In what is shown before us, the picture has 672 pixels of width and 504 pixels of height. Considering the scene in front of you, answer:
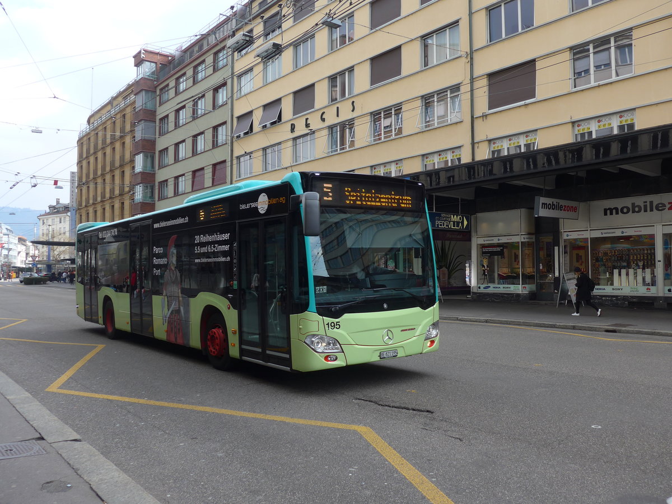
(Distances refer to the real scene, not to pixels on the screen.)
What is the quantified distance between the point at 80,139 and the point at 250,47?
37.8 metres

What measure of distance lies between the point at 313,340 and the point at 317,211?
152cm

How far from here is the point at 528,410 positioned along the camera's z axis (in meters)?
5.97

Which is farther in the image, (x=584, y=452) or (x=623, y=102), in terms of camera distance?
(x=623, y=102)

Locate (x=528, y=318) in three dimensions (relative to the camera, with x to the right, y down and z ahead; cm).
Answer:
(549, 189, 1628)

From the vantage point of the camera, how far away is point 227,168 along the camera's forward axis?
131 ft

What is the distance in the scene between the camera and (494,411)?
5.93 metres

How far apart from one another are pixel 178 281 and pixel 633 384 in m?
7.03

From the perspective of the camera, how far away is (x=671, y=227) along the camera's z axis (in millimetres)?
17781

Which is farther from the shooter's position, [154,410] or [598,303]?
[598,303]

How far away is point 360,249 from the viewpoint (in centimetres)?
711

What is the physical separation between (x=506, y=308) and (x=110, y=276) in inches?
509

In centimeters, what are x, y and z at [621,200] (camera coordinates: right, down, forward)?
(952, -172, 1898)

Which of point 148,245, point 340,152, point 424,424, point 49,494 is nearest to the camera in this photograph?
point 49,494

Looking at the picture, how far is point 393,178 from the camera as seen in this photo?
25.7 feet

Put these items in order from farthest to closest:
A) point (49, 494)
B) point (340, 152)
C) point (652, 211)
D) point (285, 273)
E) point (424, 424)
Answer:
point (340, 152)
point (652, 211)
point (285, 273)
point (424, 424)
point (49, 494)

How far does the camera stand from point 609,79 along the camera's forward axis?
62.0 ft

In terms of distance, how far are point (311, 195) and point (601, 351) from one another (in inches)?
261

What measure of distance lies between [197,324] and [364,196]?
367 cm

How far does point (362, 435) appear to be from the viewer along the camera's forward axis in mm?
5238

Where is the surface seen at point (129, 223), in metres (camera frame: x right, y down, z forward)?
(-4.25, -0.58, 11.74)

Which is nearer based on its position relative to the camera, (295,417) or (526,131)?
(295,417)

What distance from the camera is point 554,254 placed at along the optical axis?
841 inches
